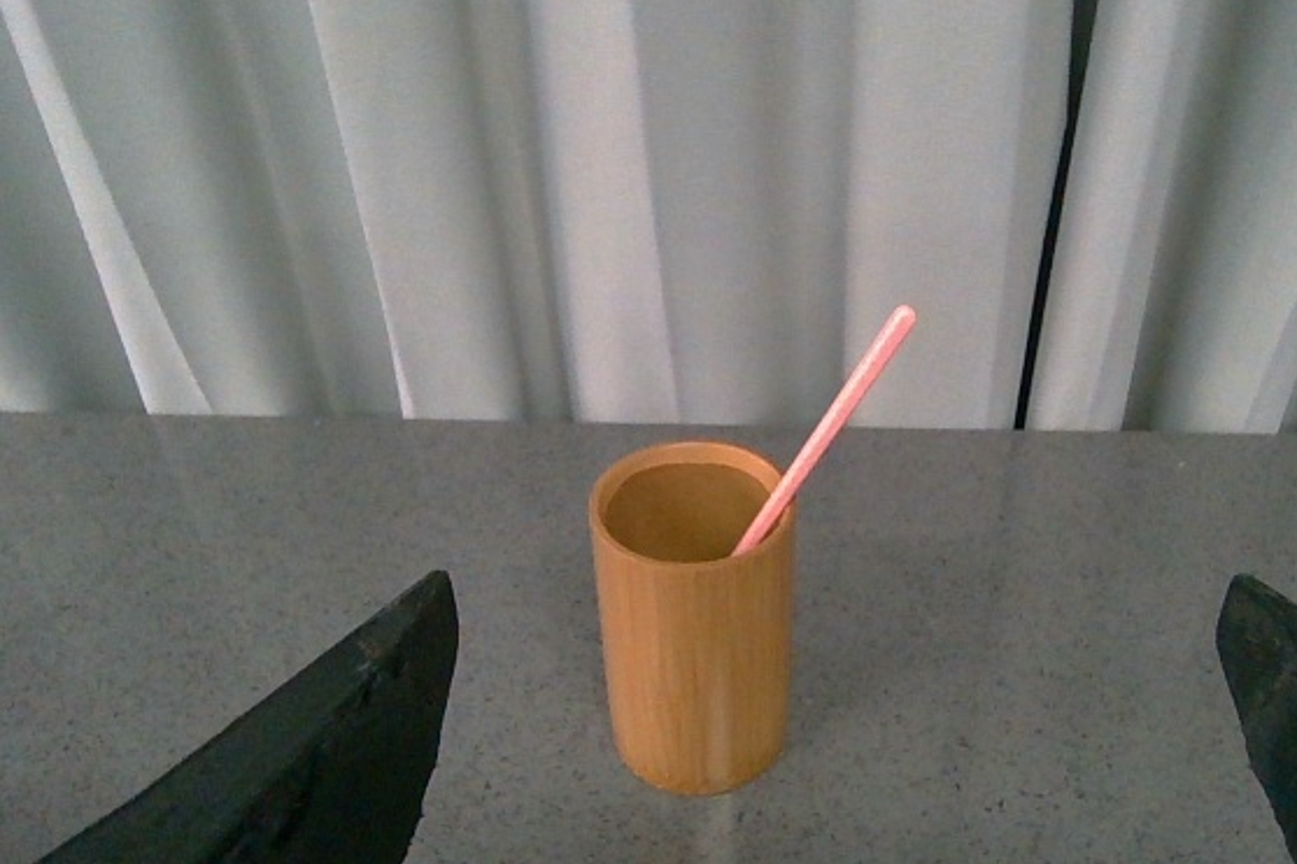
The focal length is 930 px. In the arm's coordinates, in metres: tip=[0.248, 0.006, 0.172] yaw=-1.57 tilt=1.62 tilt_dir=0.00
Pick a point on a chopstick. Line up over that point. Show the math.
Chopstick: at (827, 427)
Where the gripper would land: below the image
Gap right in the image ≈ 0.018 m
Gap up in the image ≈ 0.213 m
Image right, in the arm's axes = (cos(yaw), sin(yaw)) = (cos(-1.57), sin(-1.57)) = (0.001, -1.000)
Image up, in the arm's axes = (-sin(yaw), cos(yaw)) = (1.000, 0.001)
Move = gap right · image right + gap up · image up = 0.018 · (0.001, -1.000) + 0.213 · (1.000, 0.001) = (0.213, -0.018) m
Target = tip + move = (0.248, 0.006) + (0.213, -0.018) = (0.461, -0.012) m
Length of the move = √(0.213² + (-0.018)²) = 0.214 m
Lined up to begin with (within 0.02 m)? 0.214 ≥ 0.02, so no
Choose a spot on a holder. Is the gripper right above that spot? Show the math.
Holder: at (692, 620)
Where the gripper would land: below the image
Gap right in the image ≈ -0.032 m
Gap up in the image ≈ 0.182 m
Image right, in the arm's axes = (cos(yaw), sin(yaw)) = (cos(-1.57), sin(-1.57)) = (0.001, -1.000)
Image up, in the arm's axes = (-sin(yaw), cos(yaw)) = (1.000, 0.001)
Move = gap right · image right + gap up · image up = -0.032 · (0.001, -1.000) + 0.182 · (1.000, 0.001) = (0.182, 0.032) m
Target = tip + move = (0.248, 0.006) + (0.182, 0.032) = (0.430, 0.038) m
Length of the move = √(0.182² + 0.032²) = 0.185 m
Lined up (within 0.02 m)? 0.185 ≥ 0.02, so no
